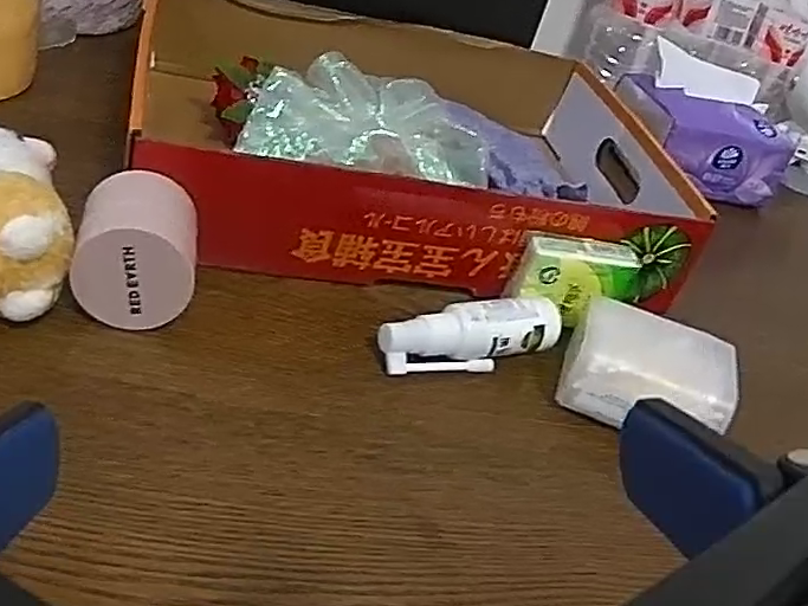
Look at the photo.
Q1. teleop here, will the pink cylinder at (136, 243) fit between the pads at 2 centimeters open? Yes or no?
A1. no

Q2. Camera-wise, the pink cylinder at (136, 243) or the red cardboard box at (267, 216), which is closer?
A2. pink cylinder

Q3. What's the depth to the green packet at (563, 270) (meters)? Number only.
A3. 0.45

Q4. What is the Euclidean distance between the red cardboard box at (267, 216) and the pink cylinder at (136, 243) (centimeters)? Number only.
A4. 8

